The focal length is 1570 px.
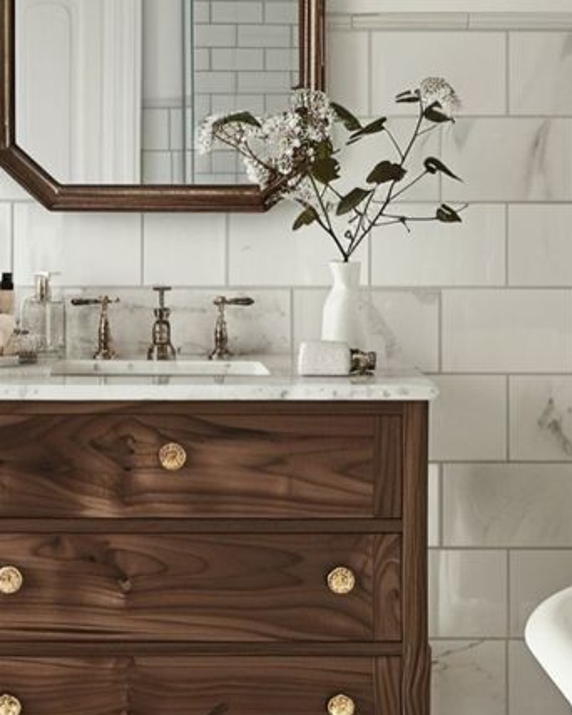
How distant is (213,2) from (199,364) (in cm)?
70

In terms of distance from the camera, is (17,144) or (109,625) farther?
(17,144)

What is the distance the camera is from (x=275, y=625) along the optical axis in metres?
2.56

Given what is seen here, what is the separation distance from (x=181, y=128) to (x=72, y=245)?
31 centimetres

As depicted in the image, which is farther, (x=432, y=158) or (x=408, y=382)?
(x=432, y=158)

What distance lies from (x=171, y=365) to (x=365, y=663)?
2.36 feet

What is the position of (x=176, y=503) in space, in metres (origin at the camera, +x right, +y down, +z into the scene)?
(-0.18, 0.24, 2.54)

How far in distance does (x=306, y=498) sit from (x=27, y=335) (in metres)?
0.72

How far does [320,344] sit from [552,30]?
0.89m

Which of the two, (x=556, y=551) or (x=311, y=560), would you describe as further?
(x=556, y=551)

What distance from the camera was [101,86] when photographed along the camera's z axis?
3002 millimetres

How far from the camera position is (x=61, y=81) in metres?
3.00

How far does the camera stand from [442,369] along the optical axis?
3144mm

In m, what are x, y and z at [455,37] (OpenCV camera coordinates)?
(0.33, -0.62, 3.11)

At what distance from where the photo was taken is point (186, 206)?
3039 mm

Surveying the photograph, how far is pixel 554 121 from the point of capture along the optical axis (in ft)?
10.3

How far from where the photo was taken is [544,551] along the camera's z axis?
318 cm

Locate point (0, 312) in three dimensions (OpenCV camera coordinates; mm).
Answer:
(-514, -82, 2808)

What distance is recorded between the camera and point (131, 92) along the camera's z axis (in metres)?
3.01

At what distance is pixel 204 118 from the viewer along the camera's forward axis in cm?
302

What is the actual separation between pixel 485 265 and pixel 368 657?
0.91 meters
